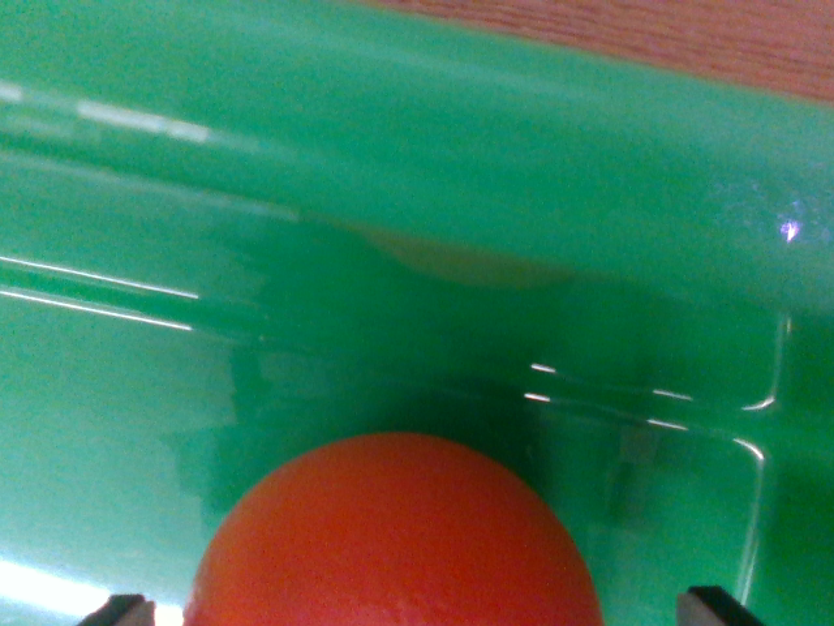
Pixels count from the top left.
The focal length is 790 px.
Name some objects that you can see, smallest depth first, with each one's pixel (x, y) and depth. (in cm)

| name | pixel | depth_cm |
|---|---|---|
| red tomato | [379, 530] | 11.8 |
| green plastic tray | [237, 240] | 16.9 |

